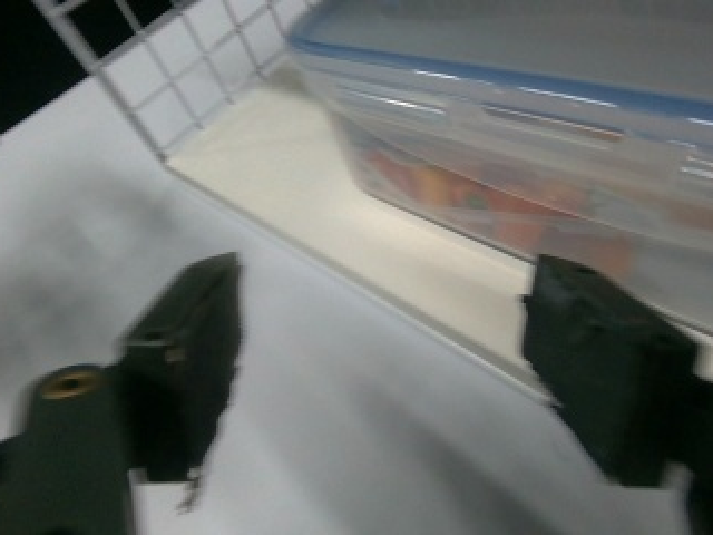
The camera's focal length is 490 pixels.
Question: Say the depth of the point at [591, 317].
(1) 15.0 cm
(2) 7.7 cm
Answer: (2)

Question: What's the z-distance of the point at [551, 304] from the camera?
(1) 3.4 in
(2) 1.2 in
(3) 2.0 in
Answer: (1)

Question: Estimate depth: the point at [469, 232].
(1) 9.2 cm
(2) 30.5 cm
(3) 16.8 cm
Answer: (3)

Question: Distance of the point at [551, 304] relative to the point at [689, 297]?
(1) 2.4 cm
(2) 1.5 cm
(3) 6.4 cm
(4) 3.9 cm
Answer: (3)

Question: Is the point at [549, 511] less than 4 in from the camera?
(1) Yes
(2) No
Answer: (2)

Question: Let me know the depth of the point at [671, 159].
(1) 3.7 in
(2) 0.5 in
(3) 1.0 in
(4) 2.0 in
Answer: (1)

